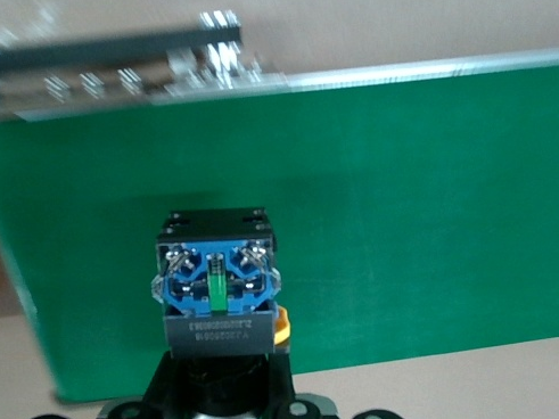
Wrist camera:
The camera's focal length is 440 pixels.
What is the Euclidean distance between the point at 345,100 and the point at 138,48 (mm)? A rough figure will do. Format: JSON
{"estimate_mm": 88}
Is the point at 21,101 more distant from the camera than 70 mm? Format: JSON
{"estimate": true}
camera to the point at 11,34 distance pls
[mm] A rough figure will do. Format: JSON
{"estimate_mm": 210}
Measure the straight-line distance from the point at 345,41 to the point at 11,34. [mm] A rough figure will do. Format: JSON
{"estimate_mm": 169}
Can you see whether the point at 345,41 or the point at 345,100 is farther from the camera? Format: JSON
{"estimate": "point at 345,41"}
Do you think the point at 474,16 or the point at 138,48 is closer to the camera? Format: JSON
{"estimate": "point at 138,48"}
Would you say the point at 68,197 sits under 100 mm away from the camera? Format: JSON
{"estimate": false}
